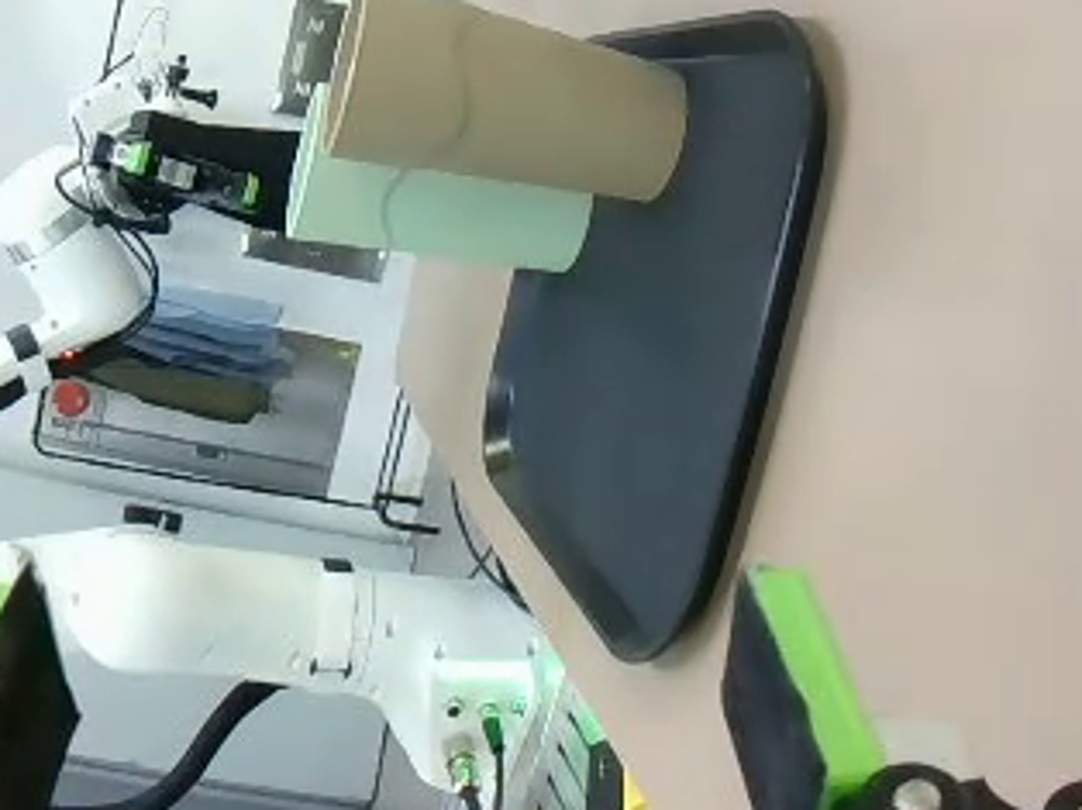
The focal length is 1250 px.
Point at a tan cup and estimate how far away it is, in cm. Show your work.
Position in the image: (449, 84)
Edges: (490, 177), (527, 27)
Apparent size = √((527 - 490)² + (177 - 27)²) = 154 px
Physical size ≈ 6.9 cm
Distance = focal length × physical size / apparent size = 1250 × 6.9 / 154 = 56.0 cm
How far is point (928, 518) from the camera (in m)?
0.32
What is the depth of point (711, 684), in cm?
43.0
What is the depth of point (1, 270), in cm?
421.9
